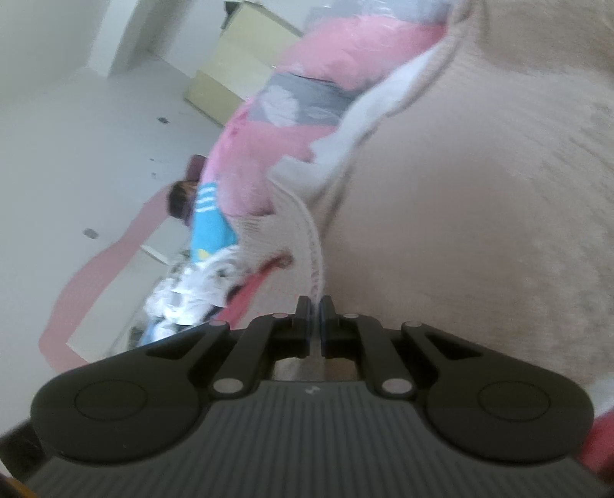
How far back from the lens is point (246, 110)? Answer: 0.63 m
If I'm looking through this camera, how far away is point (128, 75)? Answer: 2.10 m
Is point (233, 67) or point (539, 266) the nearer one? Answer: point (539, 266)
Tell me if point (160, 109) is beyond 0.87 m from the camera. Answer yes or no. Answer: yes
